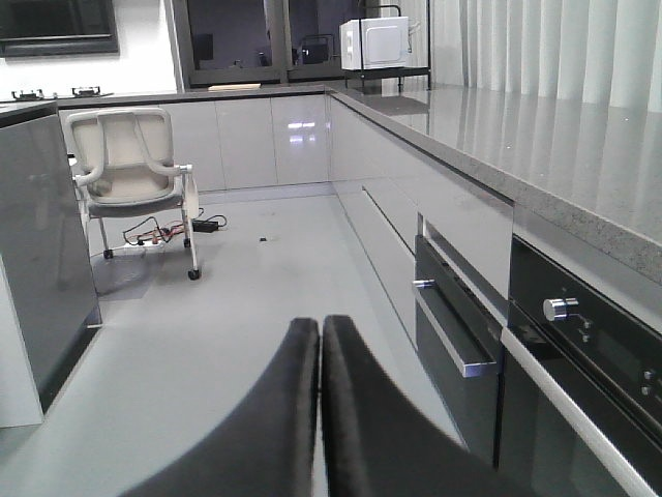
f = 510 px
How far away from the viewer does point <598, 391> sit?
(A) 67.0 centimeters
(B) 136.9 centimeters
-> A
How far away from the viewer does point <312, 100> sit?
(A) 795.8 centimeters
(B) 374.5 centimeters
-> B
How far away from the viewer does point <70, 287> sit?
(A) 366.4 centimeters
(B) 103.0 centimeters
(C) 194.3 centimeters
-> C
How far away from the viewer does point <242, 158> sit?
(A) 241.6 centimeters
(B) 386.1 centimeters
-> B
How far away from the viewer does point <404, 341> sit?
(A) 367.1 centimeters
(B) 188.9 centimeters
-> B
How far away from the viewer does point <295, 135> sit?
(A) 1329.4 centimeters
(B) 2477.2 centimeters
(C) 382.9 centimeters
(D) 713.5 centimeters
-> C
